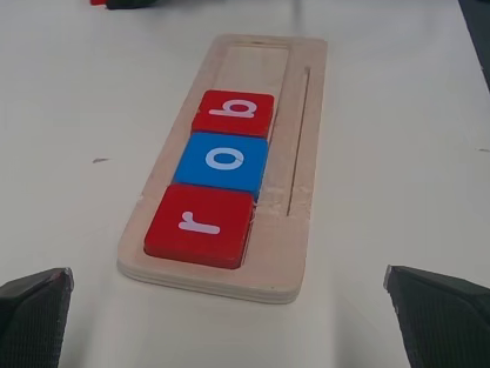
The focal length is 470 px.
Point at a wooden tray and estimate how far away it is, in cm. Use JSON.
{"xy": [282, 67], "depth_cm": 22.9}
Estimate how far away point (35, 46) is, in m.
0.27
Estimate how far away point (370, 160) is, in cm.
18.3
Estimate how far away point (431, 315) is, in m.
0.09
